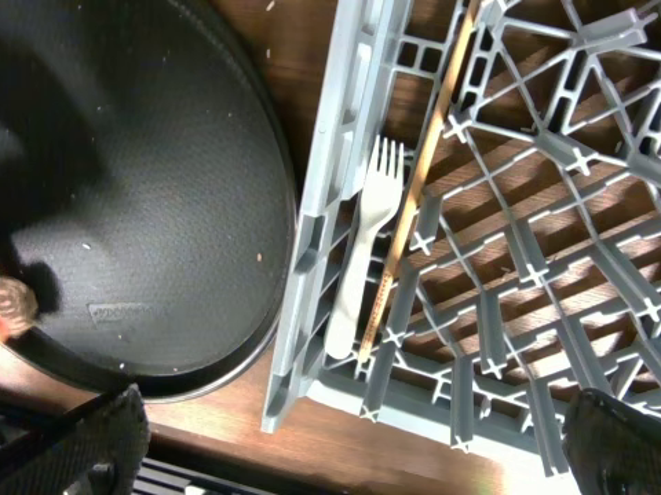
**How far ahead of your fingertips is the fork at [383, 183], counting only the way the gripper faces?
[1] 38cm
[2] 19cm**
2

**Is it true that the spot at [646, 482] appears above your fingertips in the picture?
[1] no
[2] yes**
1

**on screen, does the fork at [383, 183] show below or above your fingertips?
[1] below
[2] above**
2

